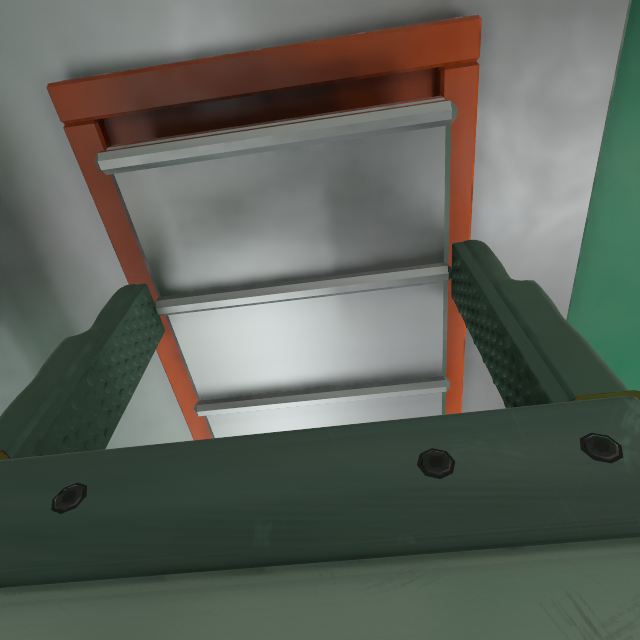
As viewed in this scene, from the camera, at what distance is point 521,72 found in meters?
0.15

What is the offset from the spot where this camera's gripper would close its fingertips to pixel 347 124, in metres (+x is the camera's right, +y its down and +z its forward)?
(0.014, -0.041, -0.034)

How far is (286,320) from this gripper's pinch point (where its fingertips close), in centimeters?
1.4

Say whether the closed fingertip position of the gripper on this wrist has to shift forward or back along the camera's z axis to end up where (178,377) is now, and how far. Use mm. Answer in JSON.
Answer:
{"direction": "forward", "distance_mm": 54}

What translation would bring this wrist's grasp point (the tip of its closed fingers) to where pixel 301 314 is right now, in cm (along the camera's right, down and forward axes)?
(0.0, 0.9, 0.6)

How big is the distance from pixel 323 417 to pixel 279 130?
11.3 centimetres

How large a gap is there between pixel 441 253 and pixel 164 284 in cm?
9.3

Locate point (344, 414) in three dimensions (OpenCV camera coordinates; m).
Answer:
(0.010, 0.039, 0.184)

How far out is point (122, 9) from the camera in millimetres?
142

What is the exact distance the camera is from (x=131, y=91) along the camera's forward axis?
14.2 centimetres

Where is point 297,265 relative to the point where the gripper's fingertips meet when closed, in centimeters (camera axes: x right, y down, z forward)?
(-0.1, -0.7, -0.5)

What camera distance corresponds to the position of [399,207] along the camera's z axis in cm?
13.7

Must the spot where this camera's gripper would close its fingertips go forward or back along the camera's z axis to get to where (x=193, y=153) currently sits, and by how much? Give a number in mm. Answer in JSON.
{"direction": "back", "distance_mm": 30}

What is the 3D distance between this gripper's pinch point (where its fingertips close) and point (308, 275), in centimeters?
0.6

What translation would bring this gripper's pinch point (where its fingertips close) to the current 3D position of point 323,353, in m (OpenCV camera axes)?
(0.008, 0.023, 0.015)

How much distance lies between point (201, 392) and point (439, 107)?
0.13 m

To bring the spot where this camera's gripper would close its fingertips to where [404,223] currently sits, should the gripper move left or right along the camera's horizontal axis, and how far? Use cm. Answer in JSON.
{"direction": "right", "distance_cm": 3.3}

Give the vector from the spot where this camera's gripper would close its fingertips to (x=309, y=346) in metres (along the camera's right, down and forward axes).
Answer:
(0.003, 0.020, 0.013)

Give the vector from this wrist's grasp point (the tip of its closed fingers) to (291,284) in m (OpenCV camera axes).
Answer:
(-0.003, -0.001, -0.005)

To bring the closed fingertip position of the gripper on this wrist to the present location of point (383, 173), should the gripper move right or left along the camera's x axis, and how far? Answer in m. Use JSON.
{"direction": "right", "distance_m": 0.025}
